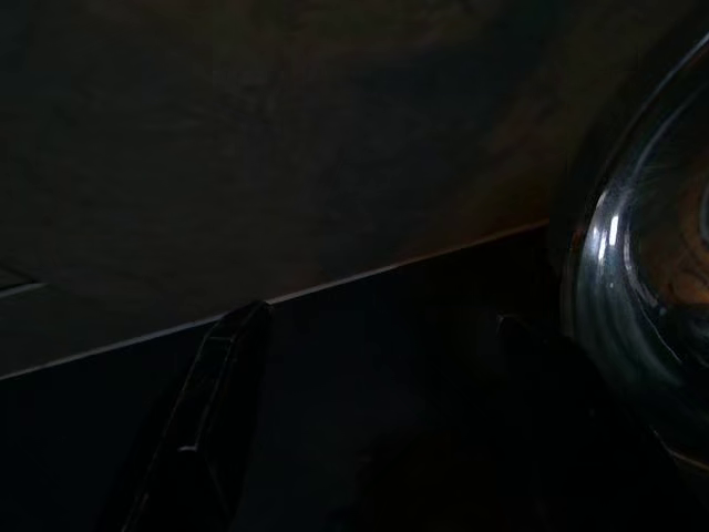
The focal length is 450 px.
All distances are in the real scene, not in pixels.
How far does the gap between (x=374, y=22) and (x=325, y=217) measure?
22.4 cm

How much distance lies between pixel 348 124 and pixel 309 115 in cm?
3.2

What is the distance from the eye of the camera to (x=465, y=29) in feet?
0.799

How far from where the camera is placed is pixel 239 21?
198 millimetres

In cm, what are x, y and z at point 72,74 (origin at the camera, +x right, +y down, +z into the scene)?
(-12.8, -8.5, 20.1)

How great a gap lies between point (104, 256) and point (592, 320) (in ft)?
1.180

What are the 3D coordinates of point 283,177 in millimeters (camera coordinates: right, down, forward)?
(-56, -64, 337)

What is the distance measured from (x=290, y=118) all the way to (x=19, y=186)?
16.4 centimetres

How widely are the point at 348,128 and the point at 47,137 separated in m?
0.171

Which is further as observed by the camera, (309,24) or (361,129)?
(361,129)

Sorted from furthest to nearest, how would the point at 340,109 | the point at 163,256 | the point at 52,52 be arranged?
the point at 163,256 > the point at 340,109 > the point at 52,52

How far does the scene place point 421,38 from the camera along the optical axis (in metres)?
0.238

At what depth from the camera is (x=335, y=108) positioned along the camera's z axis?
274mm

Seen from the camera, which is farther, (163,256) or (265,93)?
(163,256)

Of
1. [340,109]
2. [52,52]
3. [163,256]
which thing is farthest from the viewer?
[163,256]

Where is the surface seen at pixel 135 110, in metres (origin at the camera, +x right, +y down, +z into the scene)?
(-0.114, -0.079, 0.229)

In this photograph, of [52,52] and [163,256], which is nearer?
[52,52]

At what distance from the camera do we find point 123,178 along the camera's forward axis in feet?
0.926

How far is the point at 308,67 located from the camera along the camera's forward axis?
23.4cm

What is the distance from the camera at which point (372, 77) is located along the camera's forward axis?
256 millimetres

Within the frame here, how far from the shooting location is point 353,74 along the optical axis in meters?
0.250

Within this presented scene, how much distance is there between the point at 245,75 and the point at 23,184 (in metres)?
0.150

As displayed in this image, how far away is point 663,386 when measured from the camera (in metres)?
0.234
